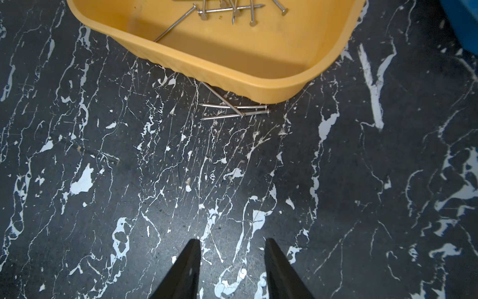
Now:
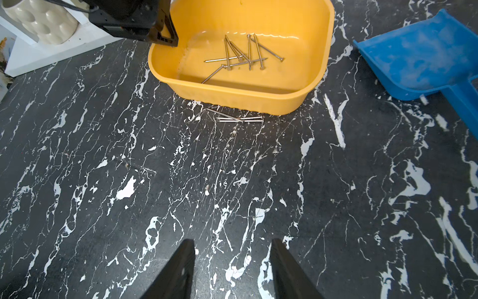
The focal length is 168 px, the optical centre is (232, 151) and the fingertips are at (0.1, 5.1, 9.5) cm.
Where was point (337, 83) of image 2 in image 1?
[381, 25]
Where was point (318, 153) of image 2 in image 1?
[343, 137]
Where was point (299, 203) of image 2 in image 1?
[311, 205]
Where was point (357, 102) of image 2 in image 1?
[409, 58]
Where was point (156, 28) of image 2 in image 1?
out of view
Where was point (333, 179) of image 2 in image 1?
[361, 174]
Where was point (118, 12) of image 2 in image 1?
out of view
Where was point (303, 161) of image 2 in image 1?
[321, 147]
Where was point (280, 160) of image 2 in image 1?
[289, 146]
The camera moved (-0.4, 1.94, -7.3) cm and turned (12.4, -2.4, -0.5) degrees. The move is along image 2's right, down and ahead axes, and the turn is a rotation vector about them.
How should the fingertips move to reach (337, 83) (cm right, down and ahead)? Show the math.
Same point in image 1: (381, 25)
Lens distortion: small
Corrected for the turn = (381, 25) rotated by (-12.4, 2.4, 0.5) degrees = (375, 72)
Parallax in x = 375 - 337 = 38 px
Pixels from centre = 375 - 232 = 143 px
Depth = (focal length * move right - pixels from centre * move ahead) / parallax = (168 * (-0.4) - 143 * (-7.3)) / 38 = (-67.2 - (-1043.9)) / 38 = 976.7 / 38 = 25.7 cm
Right of the camera ~ 16.2 cm
Down from the camera ~ -9.7 cm
From the fingertips = (right, down, depth) - fingertips = (16.2, -9.7, 25.7) - (0.1, 5.1, 9.5) = (16.1, -14.8, 16.2) cm
Between the fingers? no
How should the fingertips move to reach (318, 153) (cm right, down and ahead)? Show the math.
Same point in image 1: (343, 137)
Lens distortion: small
Corrected for the turn = (343, 137) rotated by (-12.4, 2.4, 0.5) degrees = (354, 175)
Parallax in x = 354 - 318 = 36 px
Pixels from centre = 354 - 232 = 122 px
Depth = (focal length * move right - pixels from centre * move ahead) / parallax = (168 * (-0.4) - 122 * (-7.3)) / 36 = (-67.2 - (-890.6)) / 36 = 823.4 / 36 = 22.9 cm
Right of the camera ~ 11.9 cm
Down from the camera ~ 0.3 cm
From the fingertips = (right, down, depth) - fingertips = (11.9, 0.3, 22.9) - (0.1, 5.1, 9.5) = (11.8, -4.8, 13.4) cm
Between the fingers? no
